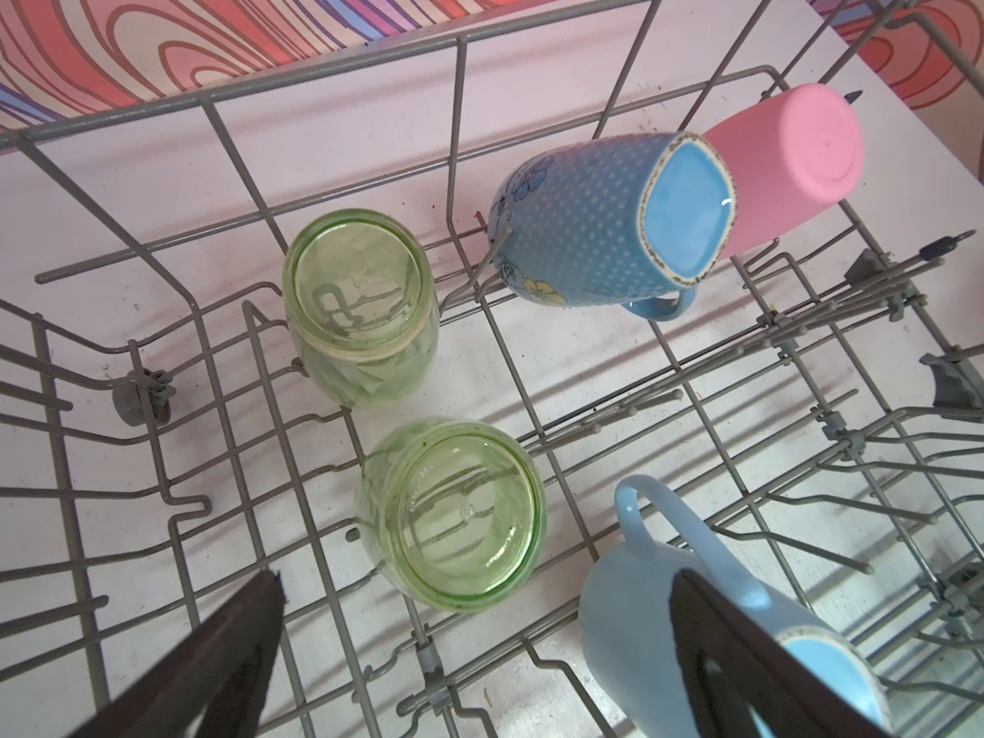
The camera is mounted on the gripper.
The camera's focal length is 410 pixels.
If this photo were mirrored horizontally, which would appear on the left, the pink tumbler or the light blue mug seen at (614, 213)?
Options: the pink tumbler | the light blue mug
the pink tumbler
To touch the pink tumbler and then the light blue mug, should the gripper travel to the right or left?
Options: right | left
left
